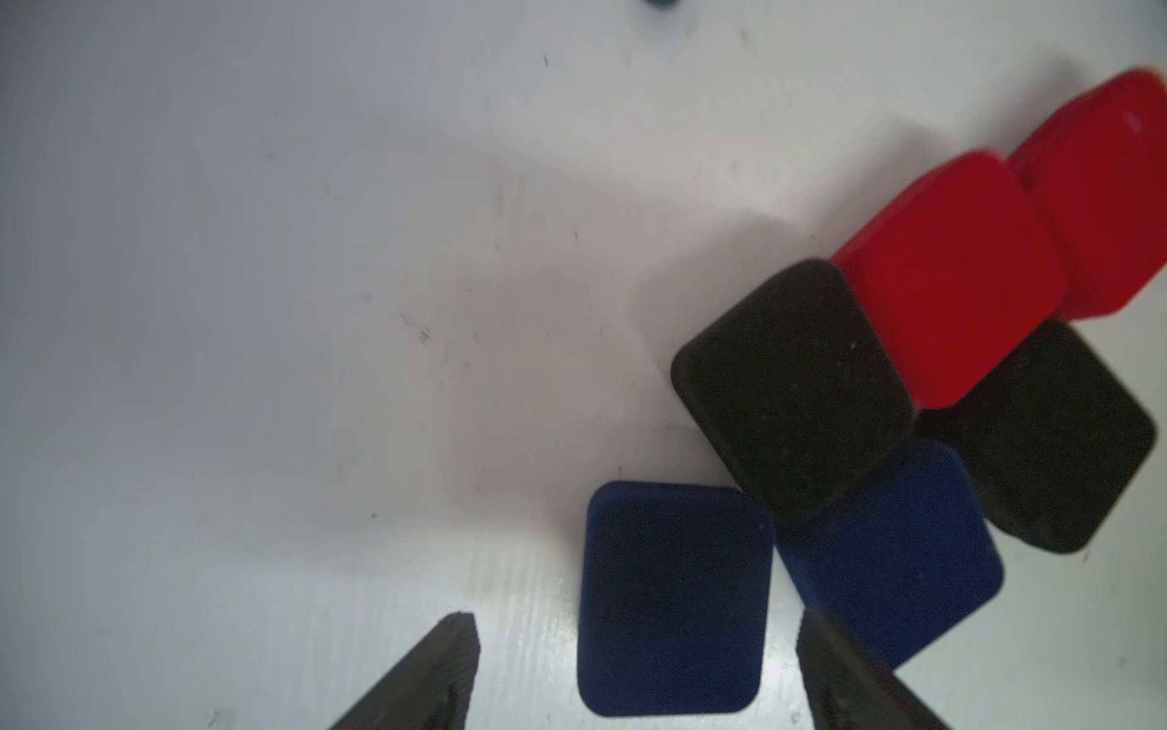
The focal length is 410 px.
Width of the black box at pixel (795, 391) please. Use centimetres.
I'd put it at 5.8 cm.
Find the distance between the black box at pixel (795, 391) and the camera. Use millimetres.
The camera is 118 mm from the black box at pixel (795, 391).
